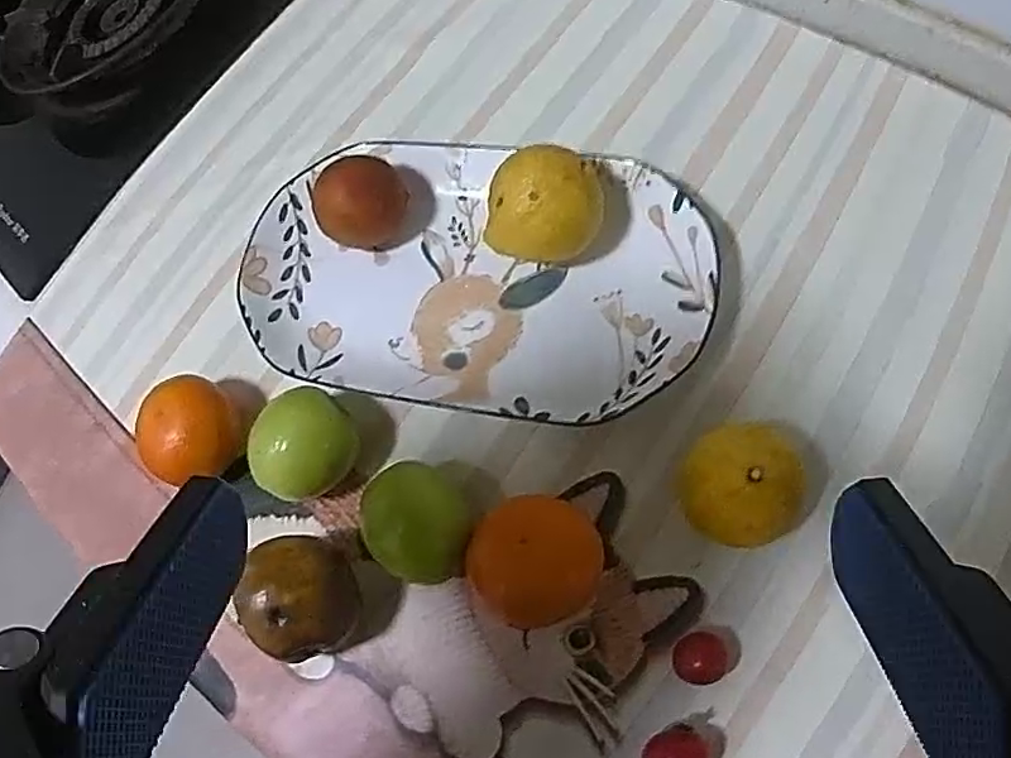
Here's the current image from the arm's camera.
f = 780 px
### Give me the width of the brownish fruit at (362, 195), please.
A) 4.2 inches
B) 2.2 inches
B

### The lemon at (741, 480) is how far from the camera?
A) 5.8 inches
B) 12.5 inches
B

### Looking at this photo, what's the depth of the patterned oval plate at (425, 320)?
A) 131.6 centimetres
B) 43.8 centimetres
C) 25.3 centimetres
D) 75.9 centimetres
B

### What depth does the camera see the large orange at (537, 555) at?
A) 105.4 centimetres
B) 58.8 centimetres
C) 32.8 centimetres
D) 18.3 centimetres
C

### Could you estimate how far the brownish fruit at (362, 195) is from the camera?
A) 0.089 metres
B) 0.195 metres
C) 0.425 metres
C

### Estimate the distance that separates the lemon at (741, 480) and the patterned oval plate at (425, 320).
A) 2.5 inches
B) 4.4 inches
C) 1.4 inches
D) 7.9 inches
D

